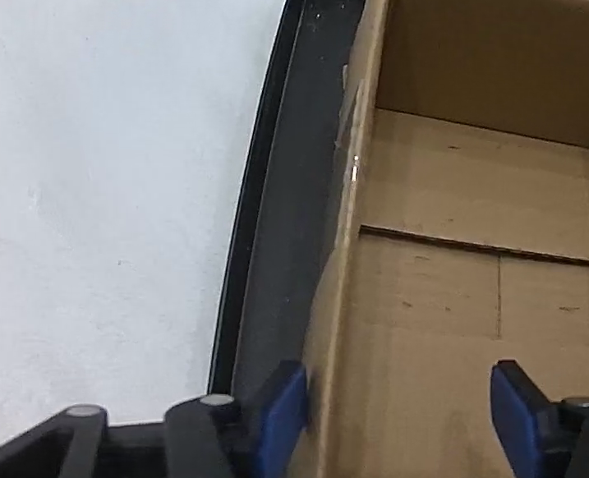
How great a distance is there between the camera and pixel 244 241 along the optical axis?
0.818ft

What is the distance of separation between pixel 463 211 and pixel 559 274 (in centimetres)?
5.0

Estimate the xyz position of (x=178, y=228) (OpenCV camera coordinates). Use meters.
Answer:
(-0.052, -0.004, 0.272)

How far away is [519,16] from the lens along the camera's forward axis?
0.217 metres

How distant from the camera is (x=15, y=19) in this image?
1.126ft

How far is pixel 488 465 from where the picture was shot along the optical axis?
206 mm

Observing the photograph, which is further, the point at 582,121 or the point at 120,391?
the point at 582,121

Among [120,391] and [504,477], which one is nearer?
[504,477]

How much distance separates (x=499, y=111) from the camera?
26.3cm

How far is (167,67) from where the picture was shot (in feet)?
1.044

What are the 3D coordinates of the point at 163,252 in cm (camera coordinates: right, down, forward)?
(-5.8, 0.6, 26.6)

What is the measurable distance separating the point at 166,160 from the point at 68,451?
0.219 meters

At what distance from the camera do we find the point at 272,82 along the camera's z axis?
0.277 m

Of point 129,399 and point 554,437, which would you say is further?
point 129,399

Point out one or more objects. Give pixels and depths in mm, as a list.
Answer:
- black tray [278, 174]: 279 mm
- cardboard box [491, 256]: 249 mm

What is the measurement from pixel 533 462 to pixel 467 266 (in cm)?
16.0

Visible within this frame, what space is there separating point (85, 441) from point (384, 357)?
0.159 metres

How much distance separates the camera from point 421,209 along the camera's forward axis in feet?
0.843
